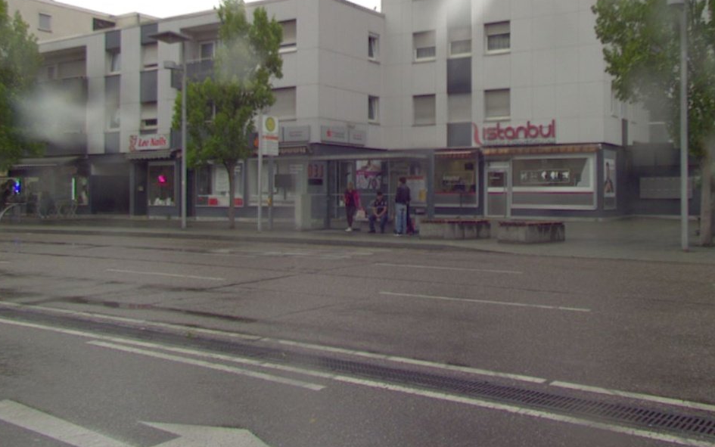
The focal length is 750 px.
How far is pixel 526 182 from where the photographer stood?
3568 cm

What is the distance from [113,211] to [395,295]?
32.3 meters

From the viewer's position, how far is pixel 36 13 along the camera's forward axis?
5258cm

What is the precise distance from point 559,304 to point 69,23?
5333 centimetres

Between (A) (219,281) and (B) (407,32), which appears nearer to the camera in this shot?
(A) (219,281)

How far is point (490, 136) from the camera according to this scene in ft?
103

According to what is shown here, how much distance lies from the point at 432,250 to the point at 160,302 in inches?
326

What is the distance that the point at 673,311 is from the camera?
858cm

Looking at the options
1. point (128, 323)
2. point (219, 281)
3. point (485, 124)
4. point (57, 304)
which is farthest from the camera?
point (128, 323)

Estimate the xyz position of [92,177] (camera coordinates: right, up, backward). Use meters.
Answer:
(-13.42, 2.32, -38.45)

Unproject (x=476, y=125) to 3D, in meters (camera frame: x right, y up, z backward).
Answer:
(5.03, 4.06, -31.62)

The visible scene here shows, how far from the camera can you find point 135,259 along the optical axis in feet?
53.3

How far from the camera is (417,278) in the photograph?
12146mm

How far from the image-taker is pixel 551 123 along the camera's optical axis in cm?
2983

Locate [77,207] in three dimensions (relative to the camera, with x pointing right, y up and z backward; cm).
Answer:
(-1430, 84, -3884)

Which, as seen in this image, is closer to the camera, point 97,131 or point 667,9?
point 667,9

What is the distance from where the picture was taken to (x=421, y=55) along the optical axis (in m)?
33.5

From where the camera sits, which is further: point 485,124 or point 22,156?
point 22,156

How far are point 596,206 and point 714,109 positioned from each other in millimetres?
12221

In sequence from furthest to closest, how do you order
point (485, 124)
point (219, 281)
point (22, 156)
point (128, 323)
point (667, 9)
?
point (128, 323)
point (22, 156)
point (485, 124)
point (667, 9)
point (219, 281)

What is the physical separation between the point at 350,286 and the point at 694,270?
587 centimetres

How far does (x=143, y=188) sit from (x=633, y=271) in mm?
28791

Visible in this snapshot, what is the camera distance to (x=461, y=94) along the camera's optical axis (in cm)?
3220
